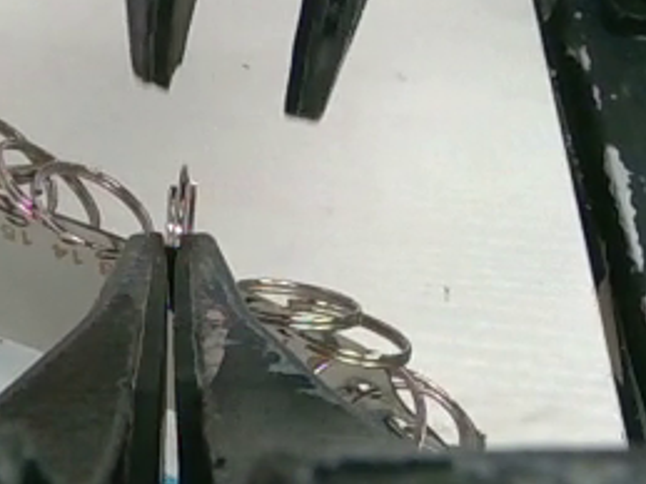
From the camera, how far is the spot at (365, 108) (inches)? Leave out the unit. 13.0
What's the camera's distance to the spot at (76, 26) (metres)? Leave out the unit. 0.338
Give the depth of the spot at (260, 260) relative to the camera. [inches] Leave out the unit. 11.6
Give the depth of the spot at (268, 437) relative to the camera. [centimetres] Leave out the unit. 7.8
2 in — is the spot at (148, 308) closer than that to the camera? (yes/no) no
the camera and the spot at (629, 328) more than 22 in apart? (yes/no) no
